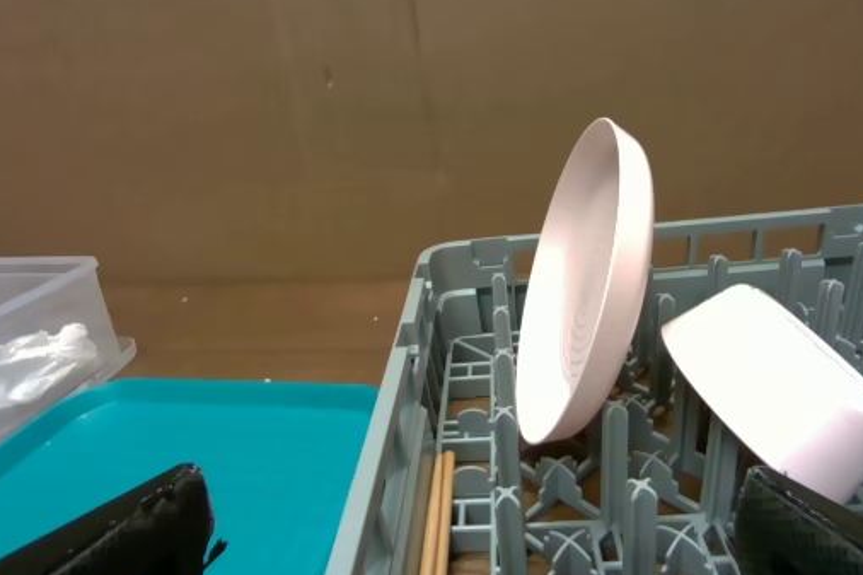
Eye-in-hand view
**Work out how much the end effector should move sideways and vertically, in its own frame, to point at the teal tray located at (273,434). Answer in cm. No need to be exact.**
The gripper should go 15 cm left and 20 cm down.

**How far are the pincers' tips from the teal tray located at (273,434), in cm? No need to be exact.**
About 36 cm straight-line.

